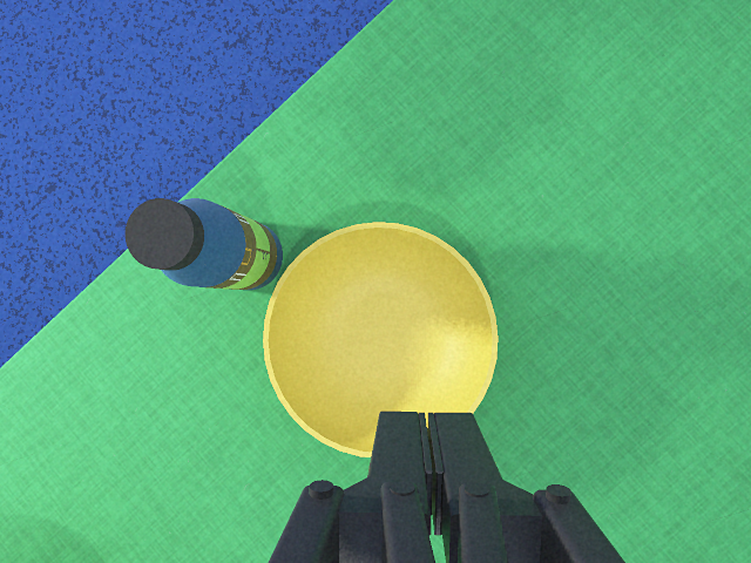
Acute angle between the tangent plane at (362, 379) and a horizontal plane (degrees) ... 3
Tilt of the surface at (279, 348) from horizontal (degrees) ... 67
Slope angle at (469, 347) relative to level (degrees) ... 51
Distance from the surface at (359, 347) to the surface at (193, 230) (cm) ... 15.3
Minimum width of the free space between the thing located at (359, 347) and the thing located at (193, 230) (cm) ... 1.2
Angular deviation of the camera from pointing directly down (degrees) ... 6
